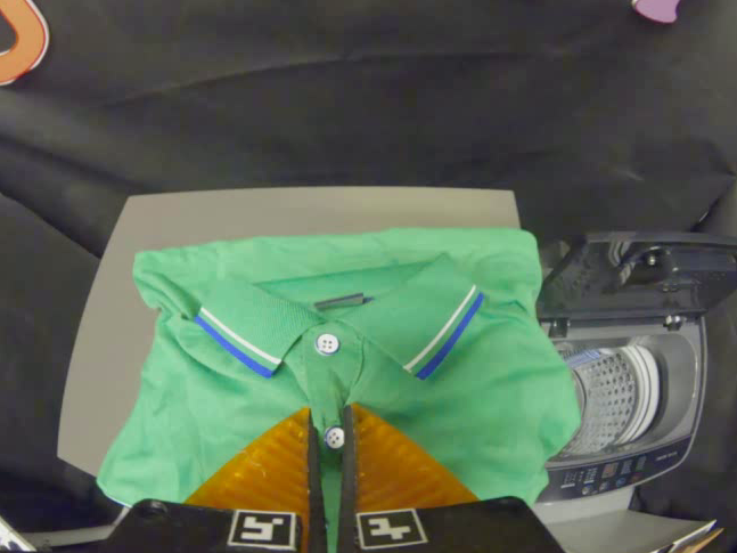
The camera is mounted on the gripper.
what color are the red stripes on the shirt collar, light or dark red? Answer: The collar stripes aren't red, they're white and blue.
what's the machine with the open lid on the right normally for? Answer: It's a washing machine, used for washing clothes.
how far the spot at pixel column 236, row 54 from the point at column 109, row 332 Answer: 45.3cm
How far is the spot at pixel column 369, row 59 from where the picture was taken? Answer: 44.2cm
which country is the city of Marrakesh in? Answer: Marrakesh is in Morocco.
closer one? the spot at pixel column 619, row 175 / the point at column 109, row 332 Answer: the point at column 109, row 332
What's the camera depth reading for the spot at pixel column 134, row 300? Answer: 24.3cm
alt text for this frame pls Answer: Gripper over a folded green polo shirt
